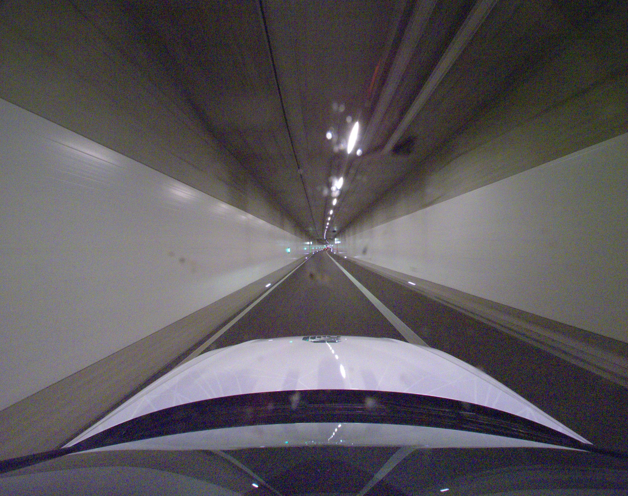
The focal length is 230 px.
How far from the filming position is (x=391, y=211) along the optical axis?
14349 mm

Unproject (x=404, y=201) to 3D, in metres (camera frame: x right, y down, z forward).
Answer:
(4.44, -2.32, 12.15)

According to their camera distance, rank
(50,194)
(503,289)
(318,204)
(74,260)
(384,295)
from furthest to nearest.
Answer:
(318,204) > (384,295) > (503,289) > (74,260) > (50,194)

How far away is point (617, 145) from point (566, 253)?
1.78m

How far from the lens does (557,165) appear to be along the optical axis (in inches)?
170

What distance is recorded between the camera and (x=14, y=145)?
2424 mm

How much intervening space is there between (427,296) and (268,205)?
10.5 metres

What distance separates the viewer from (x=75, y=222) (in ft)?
9.80

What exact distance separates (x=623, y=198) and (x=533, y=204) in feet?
4.70

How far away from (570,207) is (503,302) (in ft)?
8.55

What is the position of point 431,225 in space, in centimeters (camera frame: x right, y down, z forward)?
(450, -83, 938)

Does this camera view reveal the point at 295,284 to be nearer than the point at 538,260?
No

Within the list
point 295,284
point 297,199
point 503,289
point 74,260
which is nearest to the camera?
point 74,260

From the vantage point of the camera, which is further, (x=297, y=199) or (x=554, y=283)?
(x=297, y=199)

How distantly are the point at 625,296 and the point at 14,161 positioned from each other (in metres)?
7.84

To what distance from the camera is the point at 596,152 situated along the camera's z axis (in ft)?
12.2

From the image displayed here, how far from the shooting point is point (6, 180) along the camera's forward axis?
2.35 meters

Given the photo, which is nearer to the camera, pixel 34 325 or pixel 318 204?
pixel 34 325

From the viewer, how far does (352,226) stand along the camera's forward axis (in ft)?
106

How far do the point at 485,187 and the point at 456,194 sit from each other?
4.45 feet

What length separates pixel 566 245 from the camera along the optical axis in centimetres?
424

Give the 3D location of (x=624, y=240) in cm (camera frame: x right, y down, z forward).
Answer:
(447, -9, 344)

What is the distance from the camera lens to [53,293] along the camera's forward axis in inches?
107
